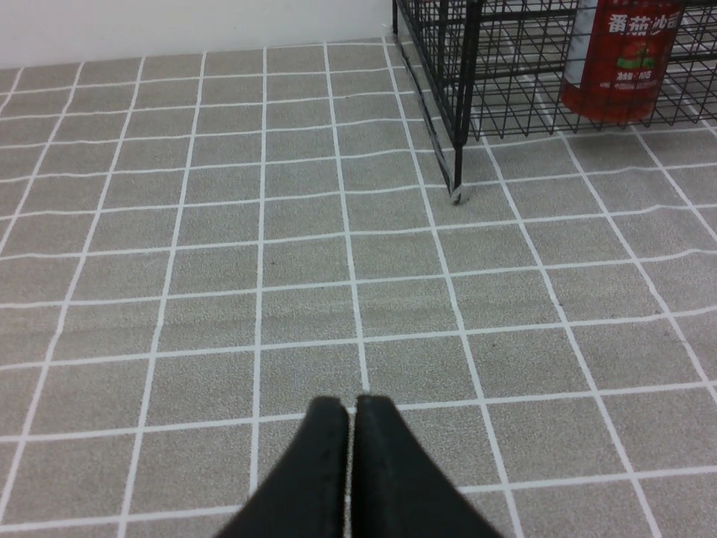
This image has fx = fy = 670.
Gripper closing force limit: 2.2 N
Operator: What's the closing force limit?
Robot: 2.2 N
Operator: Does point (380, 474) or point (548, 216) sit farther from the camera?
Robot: point (548, 216)
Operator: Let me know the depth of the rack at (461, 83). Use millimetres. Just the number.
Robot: 334
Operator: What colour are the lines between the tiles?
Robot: The lines between the tiles are white.
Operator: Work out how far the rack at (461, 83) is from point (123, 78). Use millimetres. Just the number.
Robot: 289
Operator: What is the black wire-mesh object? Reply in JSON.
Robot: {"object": "wire rack"}
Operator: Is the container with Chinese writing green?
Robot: No, the container with Chinese writing is mostly red.
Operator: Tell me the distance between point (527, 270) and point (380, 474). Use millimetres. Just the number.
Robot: 273
